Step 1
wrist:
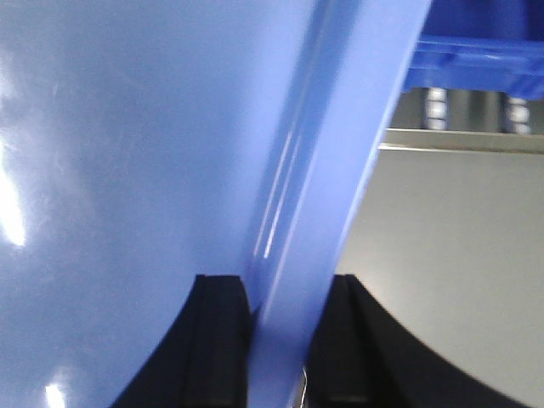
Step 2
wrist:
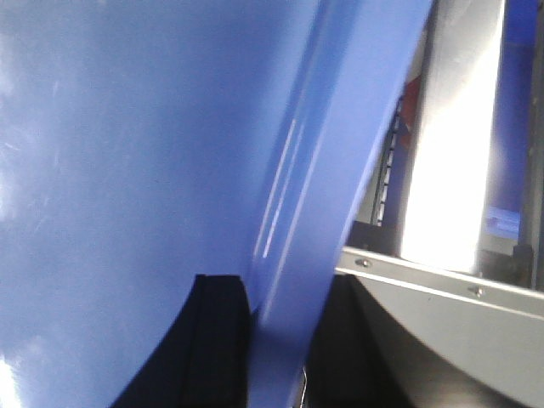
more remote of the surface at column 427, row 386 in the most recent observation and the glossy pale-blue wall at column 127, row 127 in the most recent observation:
glossy pale-blue wall at column 127, row 127 in the most recent observation
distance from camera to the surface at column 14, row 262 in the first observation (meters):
0.18
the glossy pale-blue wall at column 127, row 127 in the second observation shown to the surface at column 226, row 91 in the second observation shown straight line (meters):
0.04
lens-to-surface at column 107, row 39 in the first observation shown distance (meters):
0.16
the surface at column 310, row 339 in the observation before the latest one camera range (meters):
0.09
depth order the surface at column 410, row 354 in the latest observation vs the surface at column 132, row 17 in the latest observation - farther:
surface at column 132, row 17 in the latest observation
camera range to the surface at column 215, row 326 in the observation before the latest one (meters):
0.09
